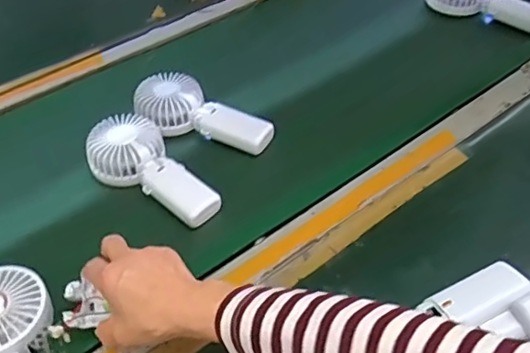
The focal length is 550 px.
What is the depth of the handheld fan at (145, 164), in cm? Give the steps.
Edges: (99, 122), (196, 228)
Physical span: about 15.9 cm
Apparent span = sqrt((196 - 99)^2 + (228 - 122)^2) = 144 px
Distance = focal length * physical span / apparent span = 550 * 15.9 / 144 = 60.7 cm
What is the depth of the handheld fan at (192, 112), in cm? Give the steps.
Edges: (139, 84), (260, 154)
Physical span: about 17.0 cm
Apparent span = sqrt((260 - 139)^2 + (154 - 84)^2) = 140 px
Distance = focal length * physical span / apparent span = 550 * 17.0 / 140 = 66.8 cm
